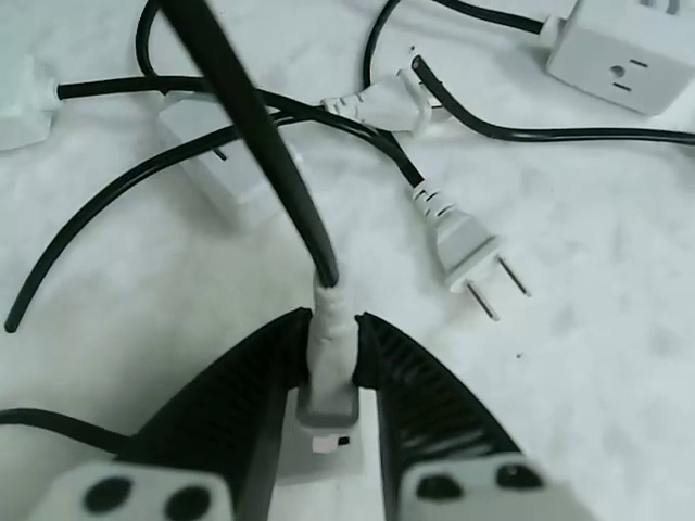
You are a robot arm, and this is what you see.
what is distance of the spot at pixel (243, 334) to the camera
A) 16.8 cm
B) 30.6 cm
A) 16.8 cm
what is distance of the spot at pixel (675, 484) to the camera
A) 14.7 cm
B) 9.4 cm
A) 14.7 cm
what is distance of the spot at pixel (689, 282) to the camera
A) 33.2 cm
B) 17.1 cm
B) 17.1 cm
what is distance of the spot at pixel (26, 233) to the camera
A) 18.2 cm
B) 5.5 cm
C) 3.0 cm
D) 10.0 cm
A) 18.2 cm
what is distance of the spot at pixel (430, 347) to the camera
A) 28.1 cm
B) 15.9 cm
B) 15.9 cm
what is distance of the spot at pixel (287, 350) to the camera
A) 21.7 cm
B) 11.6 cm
B) 11.6 cm
